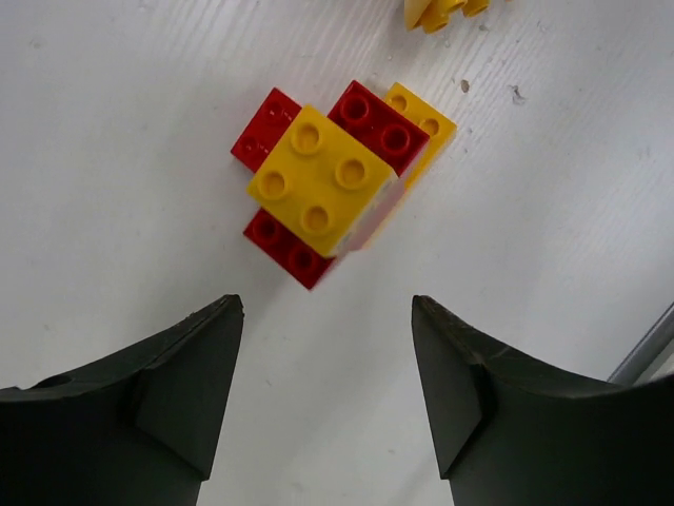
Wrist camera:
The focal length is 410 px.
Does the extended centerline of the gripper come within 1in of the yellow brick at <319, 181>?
No
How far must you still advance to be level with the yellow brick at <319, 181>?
The yellow brick at <319, 181>: 0.6cm.
